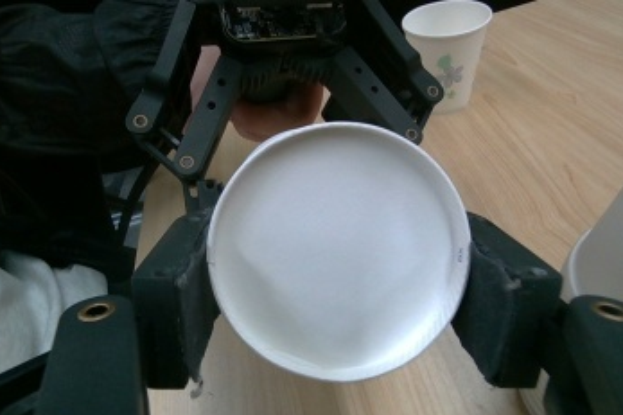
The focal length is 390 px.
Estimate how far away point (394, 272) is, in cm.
8.4
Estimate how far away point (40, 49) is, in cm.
26.6
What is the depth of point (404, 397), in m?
0.211
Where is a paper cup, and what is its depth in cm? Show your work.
Position in the image: (340, 232)
Edge pixels: (247, 342), (431, 158)
Span in pixels = sqrt((431 - 247)^2 + (342 - 158)^2) = 260 px
Physical span: about 5.4 cm
Depth = focal length * physical span / span in pixels = 390 * 5.4 / 260 = 8.1 cm
